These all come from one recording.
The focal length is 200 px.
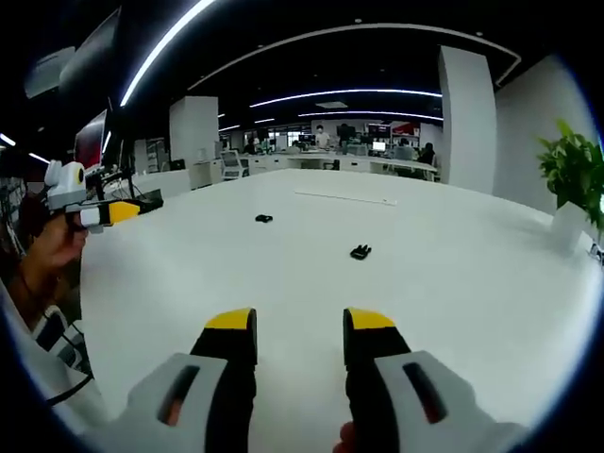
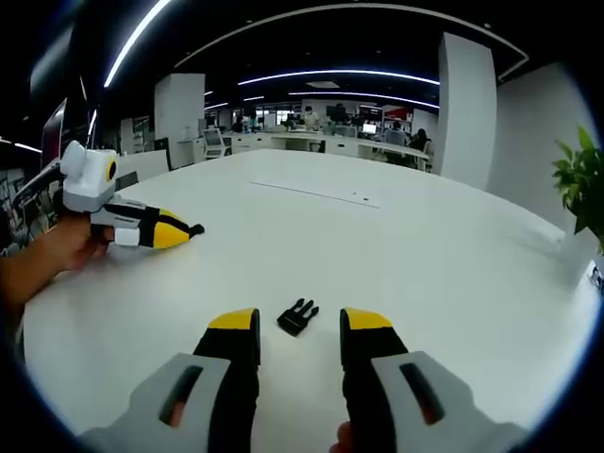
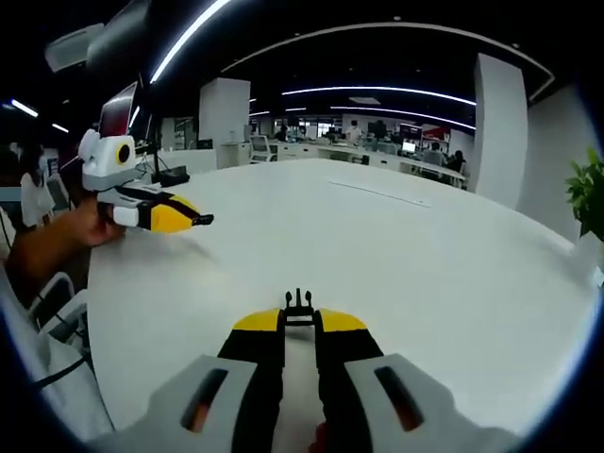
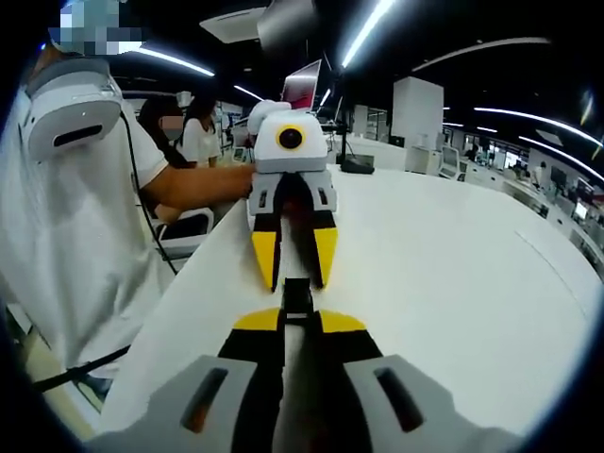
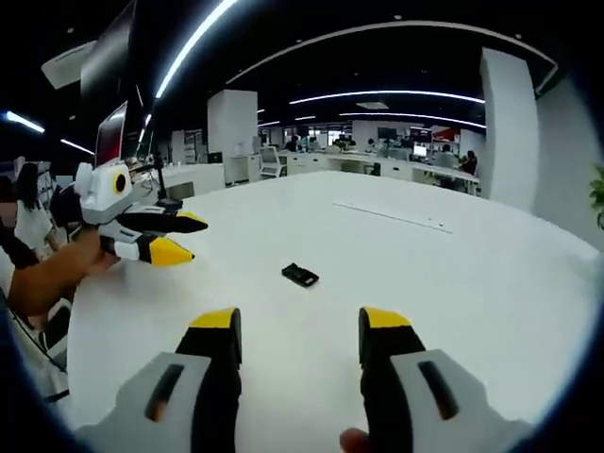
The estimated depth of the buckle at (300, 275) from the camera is 0.22 m.
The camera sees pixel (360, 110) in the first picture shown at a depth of 4.63 m.
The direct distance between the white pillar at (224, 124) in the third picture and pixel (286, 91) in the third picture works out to 2.06 m.
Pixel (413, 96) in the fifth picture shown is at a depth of 3.52 m.
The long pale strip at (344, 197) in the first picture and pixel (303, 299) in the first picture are 0.40 m apart.
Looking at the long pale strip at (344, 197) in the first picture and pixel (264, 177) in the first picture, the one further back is pixel (264, 177) in the first picture.
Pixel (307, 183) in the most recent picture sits 0.79 m from the camera.
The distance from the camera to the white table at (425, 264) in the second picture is 0.21 m.
